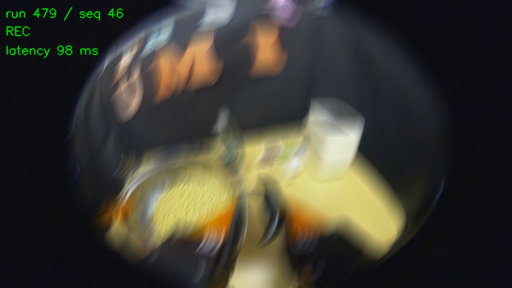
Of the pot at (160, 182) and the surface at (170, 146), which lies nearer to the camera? the pot at (160, 182)
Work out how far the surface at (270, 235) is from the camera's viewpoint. 83 mm
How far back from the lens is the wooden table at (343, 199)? 257 mm
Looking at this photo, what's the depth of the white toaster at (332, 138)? 284 mm
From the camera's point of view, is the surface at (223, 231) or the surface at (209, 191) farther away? the surface at (209, 191)
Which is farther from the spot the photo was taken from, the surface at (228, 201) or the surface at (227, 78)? the surface at (227, 78)
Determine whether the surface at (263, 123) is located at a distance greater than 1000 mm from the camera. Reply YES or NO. NO
